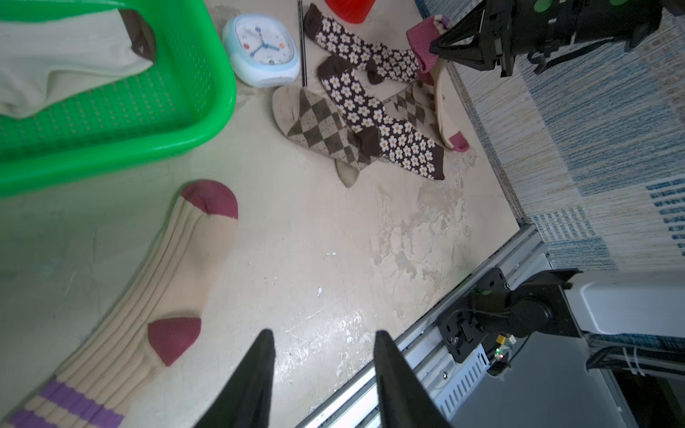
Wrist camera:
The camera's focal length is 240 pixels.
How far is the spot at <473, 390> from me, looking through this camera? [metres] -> Approximately 0.376 metres.
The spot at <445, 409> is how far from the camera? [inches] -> Close to 13.6 inches.
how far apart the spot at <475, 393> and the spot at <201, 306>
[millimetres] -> Somewhere around 423 millimetres.
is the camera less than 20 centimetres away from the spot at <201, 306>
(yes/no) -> no
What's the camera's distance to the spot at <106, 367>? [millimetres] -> Approximately 214 millimetres.
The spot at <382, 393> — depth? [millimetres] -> 81 millimetres or so.
